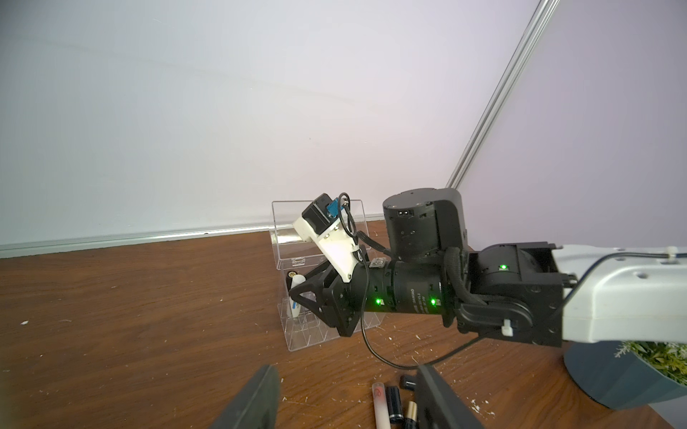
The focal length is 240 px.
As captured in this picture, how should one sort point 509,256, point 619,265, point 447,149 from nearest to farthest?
1. point 619,265
2. point 509,256
3. point 447,149

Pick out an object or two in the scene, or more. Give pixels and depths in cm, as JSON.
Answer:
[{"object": "organizer", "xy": [308, 336], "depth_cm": 40.6}]

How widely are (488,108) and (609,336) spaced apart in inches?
27.33

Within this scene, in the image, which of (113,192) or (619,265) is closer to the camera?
(619,265)

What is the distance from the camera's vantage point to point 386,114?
23.24 inches

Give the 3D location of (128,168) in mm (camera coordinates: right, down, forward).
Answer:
(-384, -108, 432)

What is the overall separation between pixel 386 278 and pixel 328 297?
66 millimetres

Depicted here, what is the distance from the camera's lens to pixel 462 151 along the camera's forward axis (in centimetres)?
77.7

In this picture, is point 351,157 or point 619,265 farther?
point 351,157

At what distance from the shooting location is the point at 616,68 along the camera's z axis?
485mm

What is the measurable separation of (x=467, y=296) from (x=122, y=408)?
1.327 feet

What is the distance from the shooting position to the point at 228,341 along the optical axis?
0.372 meters

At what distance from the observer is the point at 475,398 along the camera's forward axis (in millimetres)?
393

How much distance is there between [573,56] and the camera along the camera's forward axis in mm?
538

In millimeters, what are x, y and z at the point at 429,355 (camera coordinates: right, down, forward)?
(154, 204, 432)

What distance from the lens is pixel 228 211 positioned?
56.5 centimetres

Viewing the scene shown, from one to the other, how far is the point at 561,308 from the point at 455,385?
0.296m

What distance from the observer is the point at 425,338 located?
0.458 m
